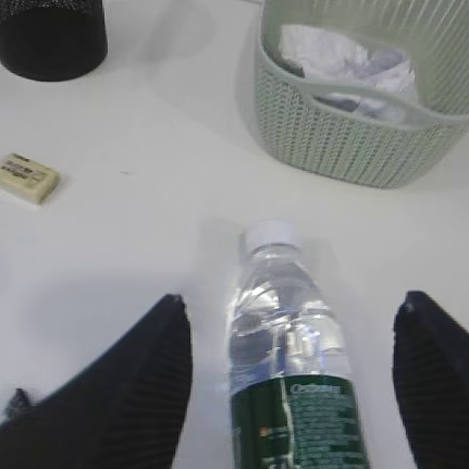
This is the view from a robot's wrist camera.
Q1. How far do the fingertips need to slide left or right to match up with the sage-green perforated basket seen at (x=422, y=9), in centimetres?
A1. right: 12.2 cm

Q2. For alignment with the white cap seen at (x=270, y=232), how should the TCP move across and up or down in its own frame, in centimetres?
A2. left: 0.8 cm, down: 6.9 cm

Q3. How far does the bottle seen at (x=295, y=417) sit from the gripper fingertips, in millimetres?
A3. 123 mm

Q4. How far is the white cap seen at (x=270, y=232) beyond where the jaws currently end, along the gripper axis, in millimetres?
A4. 163 mm

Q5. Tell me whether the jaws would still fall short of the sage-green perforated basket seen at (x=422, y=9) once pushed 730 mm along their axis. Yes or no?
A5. no

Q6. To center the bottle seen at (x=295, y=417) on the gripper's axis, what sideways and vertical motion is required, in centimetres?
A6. right: 0.3 cm, down: 10.4 cm

